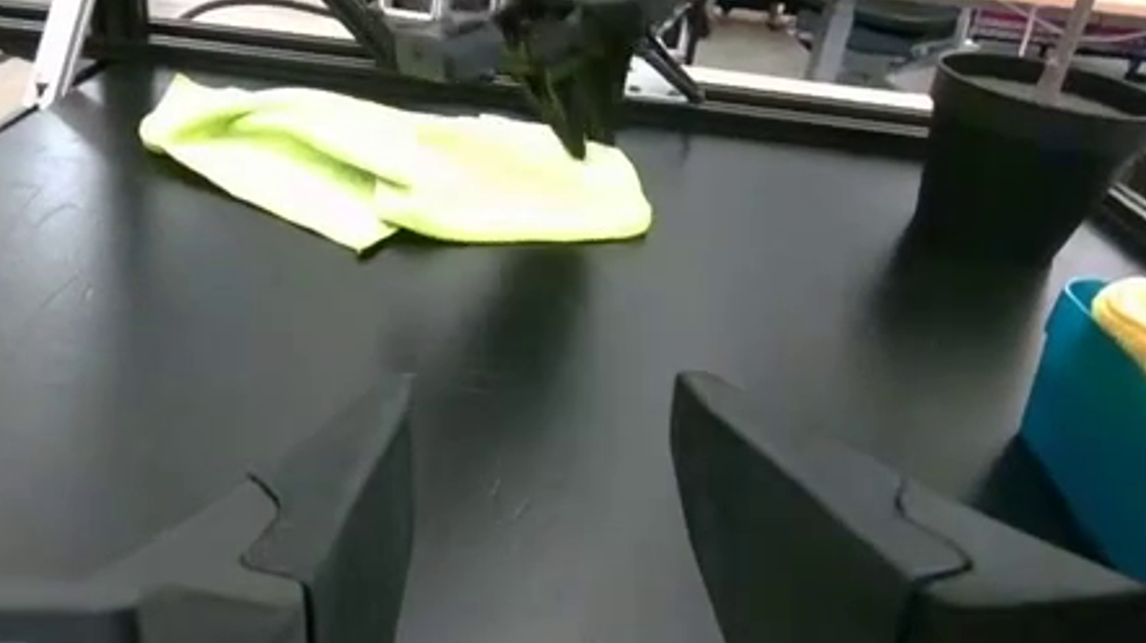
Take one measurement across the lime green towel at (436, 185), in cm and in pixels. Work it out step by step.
Actual span ~ 30.5 cm
Edge pixels: (143, 141), (648, 217)
Apparent span = sqrt((648 - 143)**2 + (217 - 141)**2) = 511 px
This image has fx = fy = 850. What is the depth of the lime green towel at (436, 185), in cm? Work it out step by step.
Distance from the camera = focal length * actual span / apparent span = 850 * 30.5 / 511 = 50.7 cm
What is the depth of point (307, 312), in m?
0.38
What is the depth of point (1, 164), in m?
0.48
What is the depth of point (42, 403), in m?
0.31
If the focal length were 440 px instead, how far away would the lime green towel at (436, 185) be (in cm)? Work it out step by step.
Distance from the camera = focal length * actual span / apparent span = 440 * 30.5 / 511 = 26.3 cm
